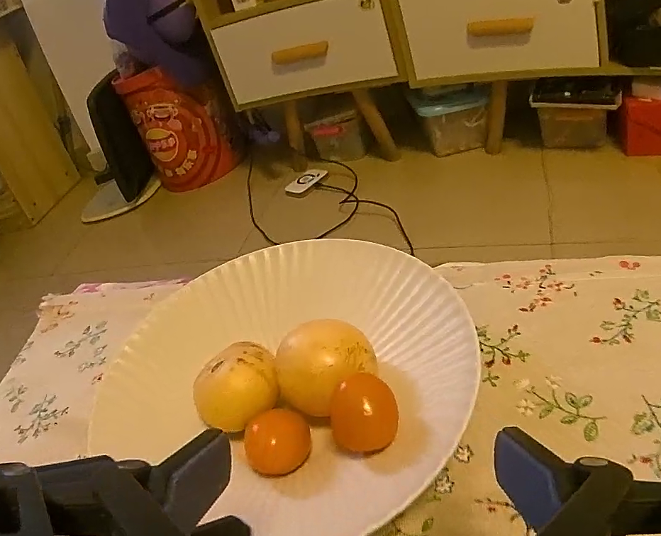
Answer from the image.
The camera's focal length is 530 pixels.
Where along the depth axis is the spot at (81, 23), counting from the camera? 135.1 cm
Where along the depth axis is the spot at (458, 165), counting from the camera? 106.9 cm
Where along the depth axis is the spot at (437, 13), counting from the camera? 87.8 cm
Where along the depth axis is the spot at (284, 94), counting from the camera? 107.6 cm
